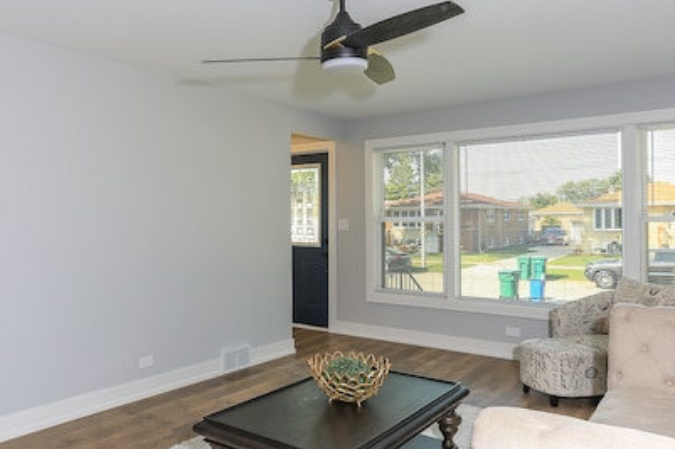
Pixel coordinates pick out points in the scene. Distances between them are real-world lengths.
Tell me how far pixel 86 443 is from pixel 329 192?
4.21 m

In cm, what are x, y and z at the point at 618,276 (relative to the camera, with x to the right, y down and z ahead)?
(239, 45, 518)

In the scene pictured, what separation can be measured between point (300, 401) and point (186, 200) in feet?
7.33

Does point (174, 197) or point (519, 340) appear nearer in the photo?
point (174, 197)

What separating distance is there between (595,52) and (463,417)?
2.67m

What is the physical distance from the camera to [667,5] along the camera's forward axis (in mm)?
3324

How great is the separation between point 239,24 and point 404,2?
3.08 feet

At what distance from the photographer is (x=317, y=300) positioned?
683cm

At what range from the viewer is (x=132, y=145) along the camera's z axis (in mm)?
3941

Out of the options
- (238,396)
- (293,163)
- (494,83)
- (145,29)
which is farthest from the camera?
(293,163)

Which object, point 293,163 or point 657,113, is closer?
point 657,113

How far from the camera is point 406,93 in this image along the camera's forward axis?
516 centimetres

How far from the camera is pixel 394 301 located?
244 inches

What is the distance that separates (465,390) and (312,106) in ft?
11.3

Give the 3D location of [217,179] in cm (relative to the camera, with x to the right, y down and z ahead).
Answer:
(-104, -39, 467)

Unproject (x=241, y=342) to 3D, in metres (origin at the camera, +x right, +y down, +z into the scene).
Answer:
(-0.87, 1.06, 4.92)

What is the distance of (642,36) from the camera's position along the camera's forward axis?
3.84m

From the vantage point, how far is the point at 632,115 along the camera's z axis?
5.05m

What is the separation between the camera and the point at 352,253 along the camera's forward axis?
6500 millimetres

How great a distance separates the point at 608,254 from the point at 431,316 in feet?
5.65

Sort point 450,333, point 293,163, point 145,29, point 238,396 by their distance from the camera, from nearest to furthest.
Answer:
point 145,29 → point 238,396 → point 450,333 → point 293,163

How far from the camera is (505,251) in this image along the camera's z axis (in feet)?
18.7

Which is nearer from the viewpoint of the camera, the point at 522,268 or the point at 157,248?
the point at 157,248
